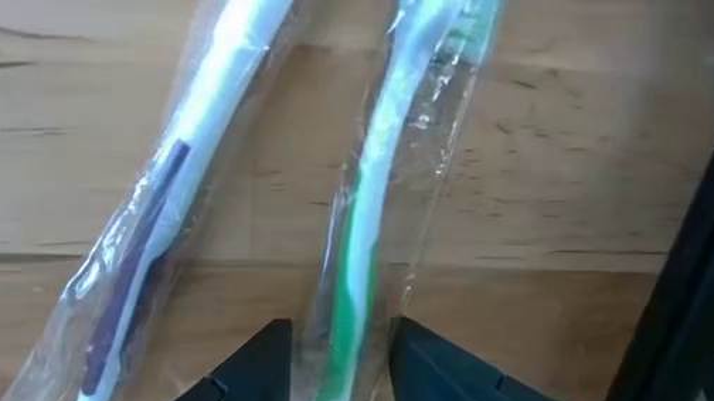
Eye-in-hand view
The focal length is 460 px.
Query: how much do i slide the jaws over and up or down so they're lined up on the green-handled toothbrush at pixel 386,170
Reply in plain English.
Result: Move the gripper 0.7 cm to the right and 3.9 cm up.
